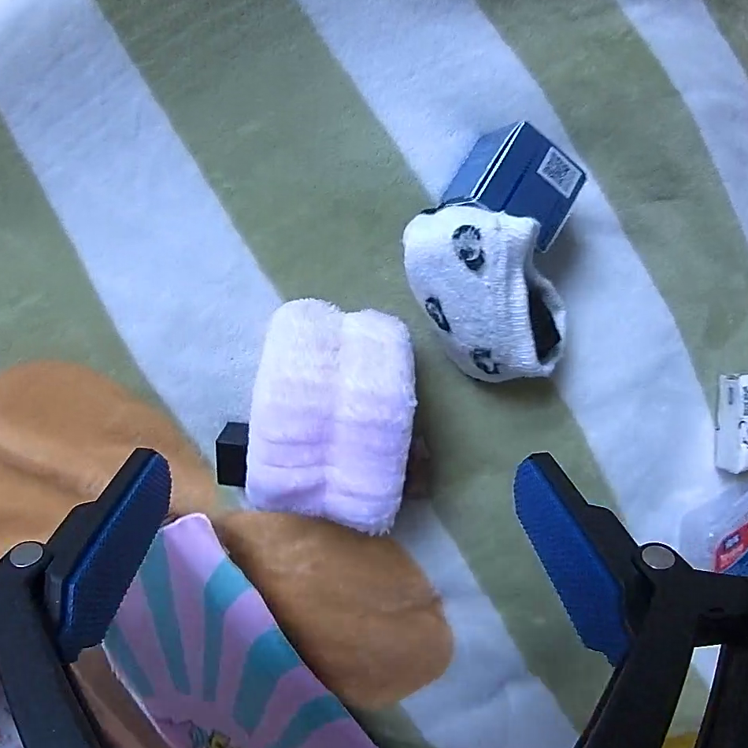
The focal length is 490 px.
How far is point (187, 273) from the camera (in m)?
0.177
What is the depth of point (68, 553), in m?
0.070
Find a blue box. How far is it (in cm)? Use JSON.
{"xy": [518, 180], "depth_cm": 15.0}
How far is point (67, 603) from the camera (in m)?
0.062
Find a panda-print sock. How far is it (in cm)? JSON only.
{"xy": [483, 290], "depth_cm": 15.0}
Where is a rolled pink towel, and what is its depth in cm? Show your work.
Position in the image: (333, 416)
Endpoints: (316, 516), (347, 312)
Span in pixels = √((347 - 316)² + (516 - 312)²) = 206 px
Actual span ≈ 6.6 cm
Depth = focal length × actual span / span in pixels = 490 × 6.6 / 206 = 15.7 cm
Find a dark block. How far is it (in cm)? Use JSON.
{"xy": [232, 453], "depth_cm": 17.4}
